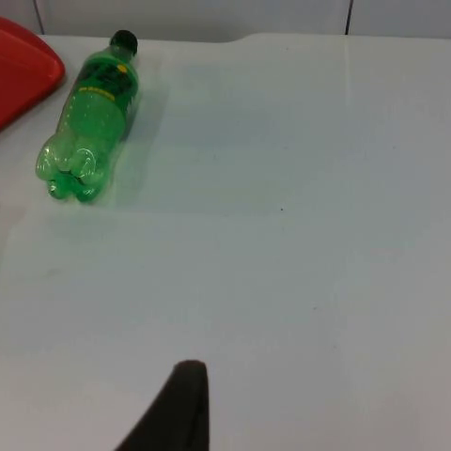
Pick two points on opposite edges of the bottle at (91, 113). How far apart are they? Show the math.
Physical size ≈ 5.9 cm
Opposite edges: (66, 101), (124, 130)
Apparent size = √((124 − 66)² + (130 − 101)²) = 65 px
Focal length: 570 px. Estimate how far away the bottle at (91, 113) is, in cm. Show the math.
Distance = focal length × physical size / apparent size = 570 × 5.9 / 65 = 51.7 cm
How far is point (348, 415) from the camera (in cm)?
39.7
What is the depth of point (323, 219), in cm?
51.8
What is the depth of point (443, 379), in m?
0.415
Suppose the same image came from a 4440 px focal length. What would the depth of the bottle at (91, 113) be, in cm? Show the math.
Distance = focal length × physical size / apparent size = 4440 × 5.9 / 65 = 403.0 cm
